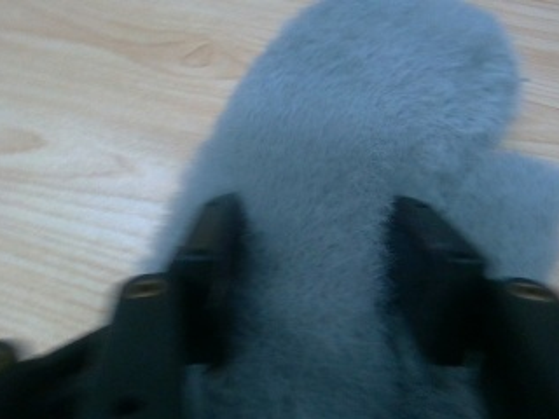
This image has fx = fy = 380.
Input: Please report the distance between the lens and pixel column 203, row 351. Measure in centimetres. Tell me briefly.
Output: 7.5cm.
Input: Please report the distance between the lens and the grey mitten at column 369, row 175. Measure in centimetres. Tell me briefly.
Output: 10.7cm.
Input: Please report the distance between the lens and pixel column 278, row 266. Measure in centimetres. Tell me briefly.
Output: 9.4cm.
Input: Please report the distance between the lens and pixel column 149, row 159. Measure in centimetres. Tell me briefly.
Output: 13.4cm.
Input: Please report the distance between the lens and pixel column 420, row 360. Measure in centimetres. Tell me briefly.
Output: 8.3cm.
